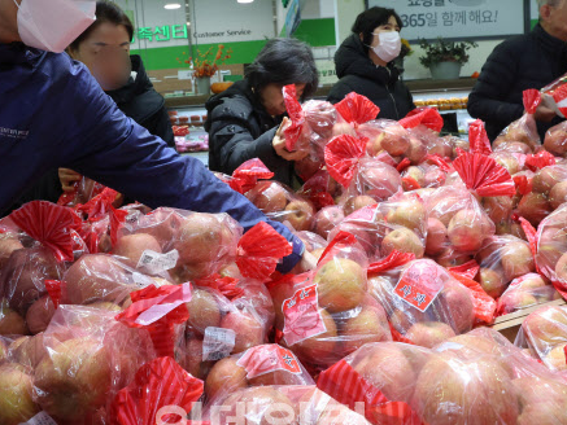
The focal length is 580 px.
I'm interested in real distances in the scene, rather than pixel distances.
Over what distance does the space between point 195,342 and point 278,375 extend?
0.62 feet

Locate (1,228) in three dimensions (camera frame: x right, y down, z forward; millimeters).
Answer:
(-669, 39, 1347)

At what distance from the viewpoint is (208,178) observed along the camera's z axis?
158 centimetres

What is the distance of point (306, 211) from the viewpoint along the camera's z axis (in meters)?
1.97

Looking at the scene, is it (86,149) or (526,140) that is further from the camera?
(526,140)

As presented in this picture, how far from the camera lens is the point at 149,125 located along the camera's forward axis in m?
2.64

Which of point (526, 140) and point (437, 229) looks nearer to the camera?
point (437, 229)

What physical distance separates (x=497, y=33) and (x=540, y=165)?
16.8ft

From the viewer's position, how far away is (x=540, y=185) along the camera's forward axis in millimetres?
2055

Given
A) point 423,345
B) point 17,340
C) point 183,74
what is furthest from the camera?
point 183,74

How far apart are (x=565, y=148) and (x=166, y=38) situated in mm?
10942

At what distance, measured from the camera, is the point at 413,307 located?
4.41 ft

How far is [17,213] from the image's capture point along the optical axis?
1.23m

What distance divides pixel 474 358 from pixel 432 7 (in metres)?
6.43

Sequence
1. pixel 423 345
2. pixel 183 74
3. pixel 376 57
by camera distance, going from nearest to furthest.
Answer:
pixel 423 345 < pixel 376 57 < pixel 183 74

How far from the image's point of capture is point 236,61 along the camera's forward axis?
12283 mm

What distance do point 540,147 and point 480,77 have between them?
3.26 feet

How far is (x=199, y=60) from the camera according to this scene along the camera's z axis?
35.7 ft

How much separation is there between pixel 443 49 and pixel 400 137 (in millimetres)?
4671

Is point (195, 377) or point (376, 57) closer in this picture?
point (195, 377)

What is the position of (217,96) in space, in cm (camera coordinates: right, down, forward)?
(-31, -55, 270)

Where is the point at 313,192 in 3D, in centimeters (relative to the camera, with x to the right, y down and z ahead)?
(11, -8, 221)

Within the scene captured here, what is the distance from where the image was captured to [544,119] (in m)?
2.75
